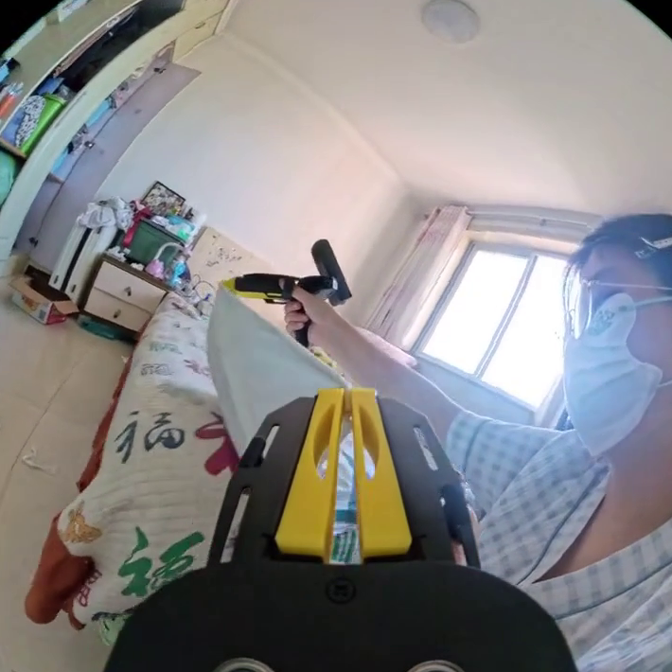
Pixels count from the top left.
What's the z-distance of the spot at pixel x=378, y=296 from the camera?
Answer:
Depth: 3.018 metres.
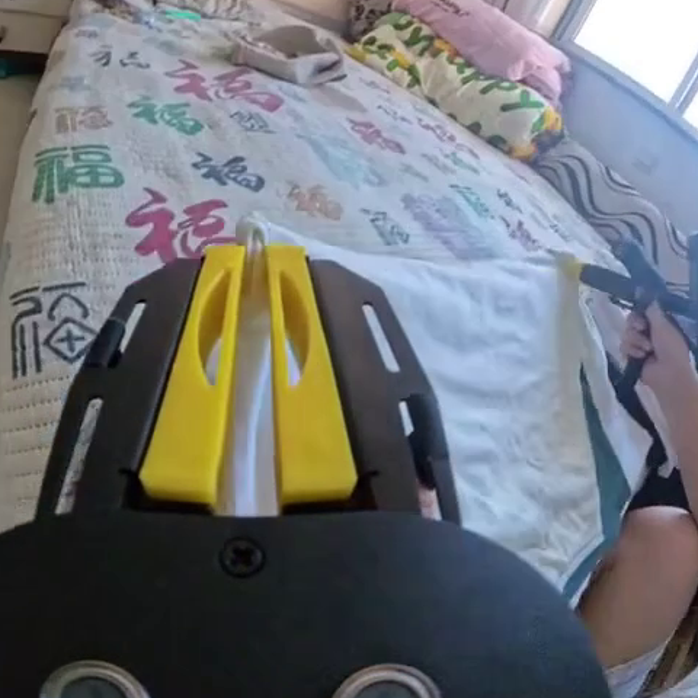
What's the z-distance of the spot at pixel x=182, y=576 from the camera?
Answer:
Depth: 0.049 metres.
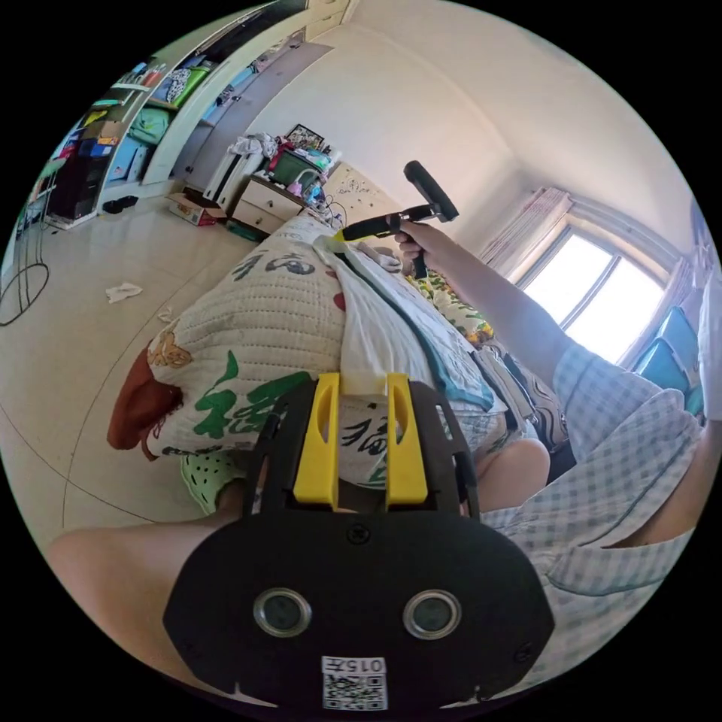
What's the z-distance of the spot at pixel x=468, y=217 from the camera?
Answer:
Depth: 2.064 metres.
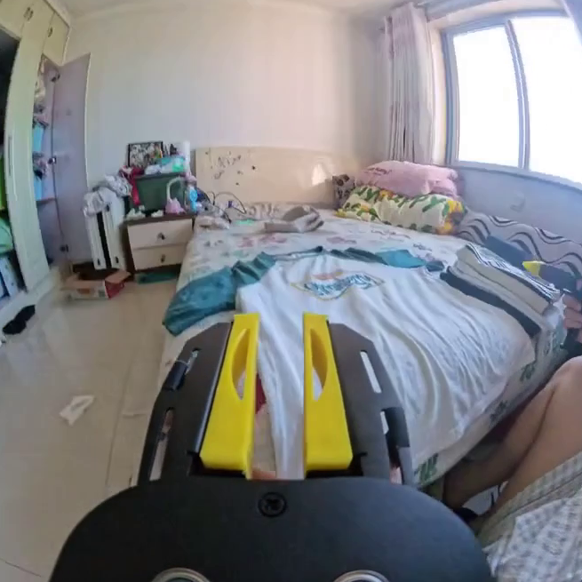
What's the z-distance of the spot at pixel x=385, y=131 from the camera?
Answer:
Depth: 2.221 metres.
